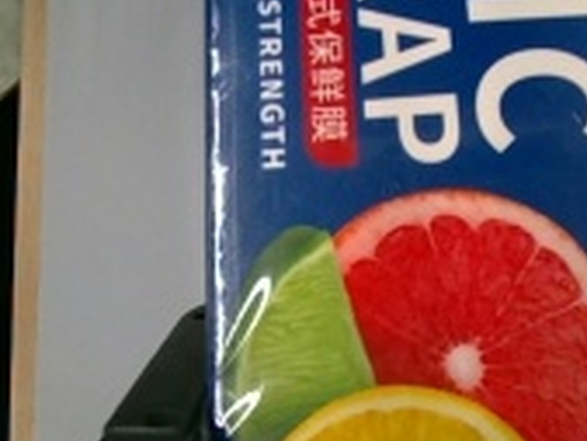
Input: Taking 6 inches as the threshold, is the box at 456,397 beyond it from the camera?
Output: Nope.
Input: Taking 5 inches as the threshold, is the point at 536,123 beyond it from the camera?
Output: Nope.
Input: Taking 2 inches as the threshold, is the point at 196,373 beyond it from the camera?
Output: Yep.
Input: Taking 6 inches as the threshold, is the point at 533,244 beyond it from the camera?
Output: Nope.
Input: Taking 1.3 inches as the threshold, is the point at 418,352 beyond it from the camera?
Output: Yep.
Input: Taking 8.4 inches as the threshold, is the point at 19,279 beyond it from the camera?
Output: Yep.
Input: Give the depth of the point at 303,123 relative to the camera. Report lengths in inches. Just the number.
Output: 3
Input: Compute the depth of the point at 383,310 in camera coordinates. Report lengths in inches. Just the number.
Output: 3
